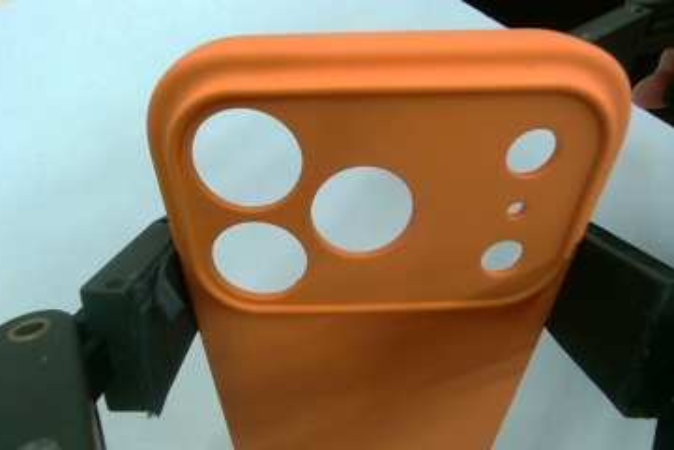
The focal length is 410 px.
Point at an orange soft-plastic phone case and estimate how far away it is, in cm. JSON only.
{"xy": [371, 359], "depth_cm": 8.9}
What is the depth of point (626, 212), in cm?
31.2
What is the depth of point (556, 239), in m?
0.07
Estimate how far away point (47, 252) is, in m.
0.21
